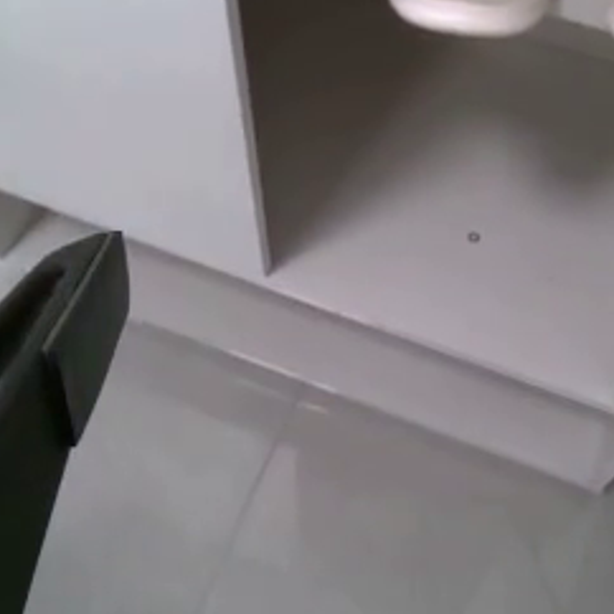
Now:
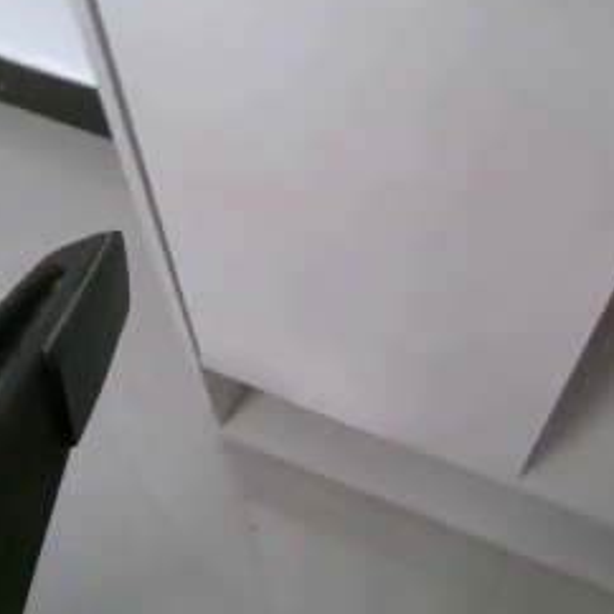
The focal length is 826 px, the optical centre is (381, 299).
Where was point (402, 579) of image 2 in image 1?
[184, 414]
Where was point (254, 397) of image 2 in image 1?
[47, 220]
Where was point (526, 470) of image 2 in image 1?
[275, 265]
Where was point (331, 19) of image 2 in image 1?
out of view
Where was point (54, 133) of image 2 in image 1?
out of view
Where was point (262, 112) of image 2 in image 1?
out of view
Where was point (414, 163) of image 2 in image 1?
out of view
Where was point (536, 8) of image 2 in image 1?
out of view
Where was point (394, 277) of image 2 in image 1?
out of view
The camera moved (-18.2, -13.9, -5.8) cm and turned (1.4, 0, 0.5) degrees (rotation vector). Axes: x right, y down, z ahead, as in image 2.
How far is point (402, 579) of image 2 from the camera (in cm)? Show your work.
Match in image 1: (184, 414)
Lens distortion: small
Corrected for the turn = (184, 414) rotated by (-1.4, 0, -0.5) degrees = (184, 436)
Parallax in x = 184 - 402 = -218 px
Pixels from centre = 184 - 381 = -197 px
Depth = (focal length * move right - pixels from centre * move ahead) / parallax = (826 * (-18.2) - (-197) * (-5.8)) / (-218) = (-15033.2 - 1142.6) / (-218) = -16175.8 / (-218) = 74.2 cm
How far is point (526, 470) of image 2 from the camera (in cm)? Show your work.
Match in image 1: (275, 265)
Lens distortion: small
Corrected for the turn = (275, 265) rotated by (-1.4, 0, -0.5) degrees = (275, 286)
Parallax in x = 275 - 526 = -251 px
Pixels from centre = 275 - 381 = -106 px
Depth = (focal length * move right - pixels from centre * move ahead) / parallax = (826 * (-18.2) - (-106) * (-5.8)) / (-251) = (-15033.2 - 614.8) / (-251) = -15648 / (-251) = 62.3 cm
